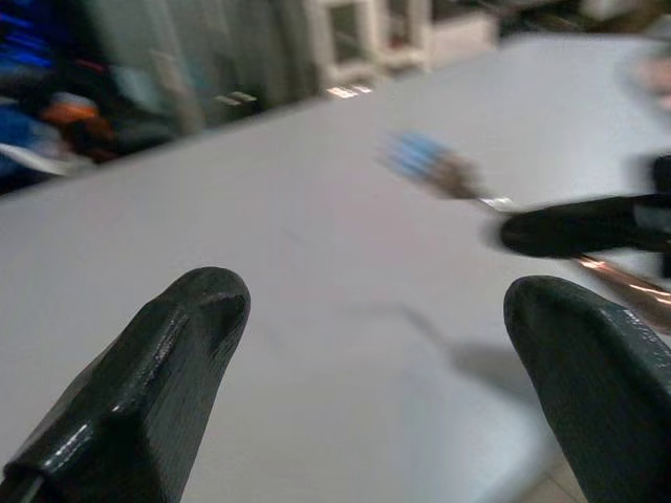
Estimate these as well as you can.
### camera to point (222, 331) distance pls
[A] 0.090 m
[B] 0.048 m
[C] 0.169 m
A

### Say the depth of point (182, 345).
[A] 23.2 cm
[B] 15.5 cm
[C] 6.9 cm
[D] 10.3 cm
C

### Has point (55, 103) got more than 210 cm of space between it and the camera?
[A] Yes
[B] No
B

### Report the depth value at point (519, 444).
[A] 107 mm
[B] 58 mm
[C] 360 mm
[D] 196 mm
D

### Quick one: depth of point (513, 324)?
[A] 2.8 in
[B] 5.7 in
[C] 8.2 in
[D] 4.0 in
D

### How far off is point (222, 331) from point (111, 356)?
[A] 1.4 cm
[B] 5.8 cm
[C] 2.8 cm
C

